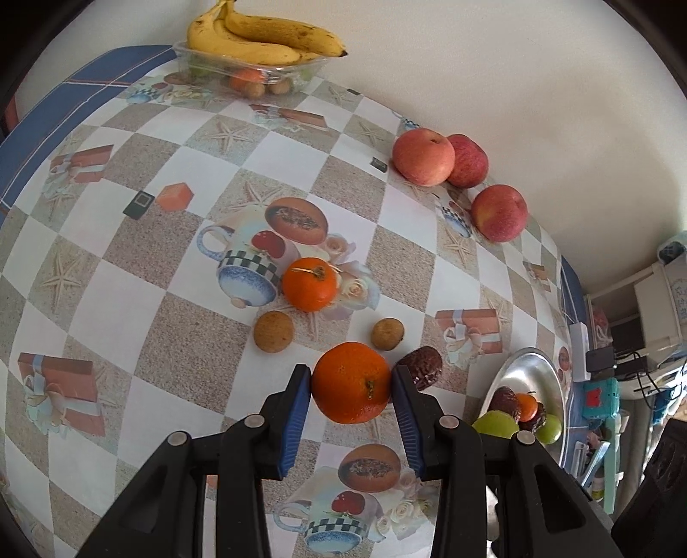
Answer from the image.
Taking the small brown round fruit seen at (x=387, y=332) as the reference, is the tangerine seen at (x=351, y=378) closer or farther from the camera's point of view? closer
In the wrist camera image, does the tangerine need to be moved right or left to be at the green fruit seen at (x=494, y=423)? right
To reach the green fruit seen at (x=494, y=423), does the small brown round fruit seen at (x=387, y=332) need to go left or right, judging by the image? right
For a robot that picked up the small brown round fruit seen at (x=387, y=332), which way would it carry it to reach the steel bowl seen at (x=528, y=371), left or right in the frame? right
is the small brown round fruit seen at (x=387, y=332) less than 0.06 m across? yes
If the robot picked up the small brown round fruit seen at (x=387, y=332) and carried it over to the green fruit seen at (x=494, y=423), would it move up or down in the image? down
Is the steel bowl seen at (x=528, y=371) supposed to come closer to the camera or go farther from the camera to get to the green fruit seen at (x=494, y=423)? closer
